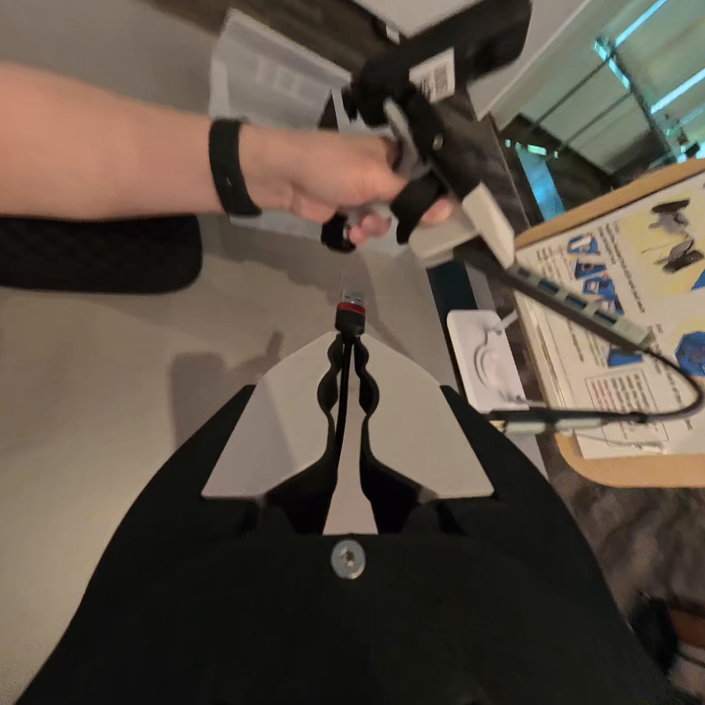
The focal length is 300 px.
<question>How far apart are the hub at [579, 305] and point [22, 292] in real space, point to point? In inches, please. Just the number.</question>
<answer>17.0</answer>
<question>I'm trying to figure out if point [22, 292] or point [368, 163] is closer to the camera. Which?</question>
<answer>point [368, 163]</answer>
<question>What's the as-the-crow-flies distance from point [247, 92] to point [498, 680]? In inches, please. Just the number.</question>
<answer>21.8</answer>
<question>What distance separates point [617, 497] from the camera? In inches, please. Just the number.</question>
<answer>82.4</answer>
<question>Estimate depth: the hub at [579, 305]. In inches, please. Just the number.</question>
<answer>7.6</answer>
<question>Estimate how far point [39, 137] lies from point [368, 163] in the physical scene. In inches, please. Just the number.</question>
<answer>8.4</answer>
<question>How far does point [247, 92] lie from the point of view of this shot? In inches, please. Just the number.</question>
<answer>15.6</answer>
